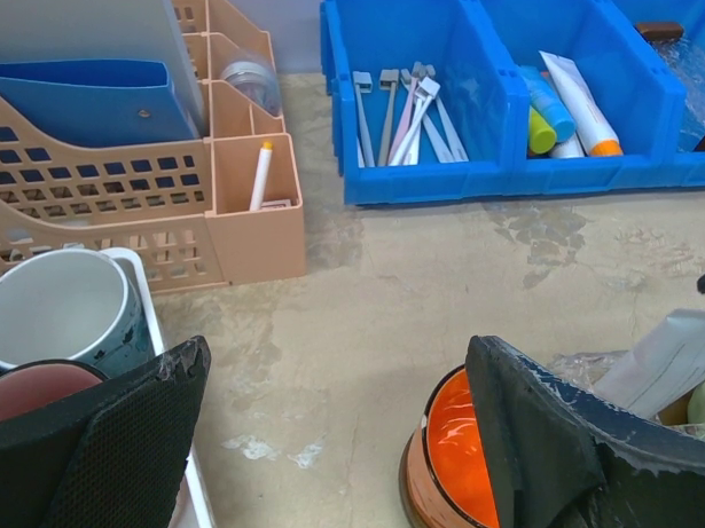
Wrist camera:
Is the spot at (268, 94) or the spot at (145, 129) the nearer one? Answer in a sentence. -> Of the spot at (268, 94) and the spot at (145, 129), the camera is closer to the spot at (145, 129).
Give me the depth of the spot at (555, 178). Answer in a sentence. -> In camera coordinates, the spot at (555, 178) has a depth of 458mm.
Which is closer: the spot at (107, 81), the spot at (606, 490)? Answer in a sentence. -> Between the spot at (606, 490) and the spot at (107, 81), the nearer to the camera turns out to be the spot at (606, 490).
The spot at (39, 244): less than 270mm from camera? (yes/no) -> no
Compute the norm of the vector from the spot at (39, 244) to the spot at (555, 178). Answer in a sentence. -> The vector from the spot at (39, 244) to the spot at (555, 178) has a length of 428mm.
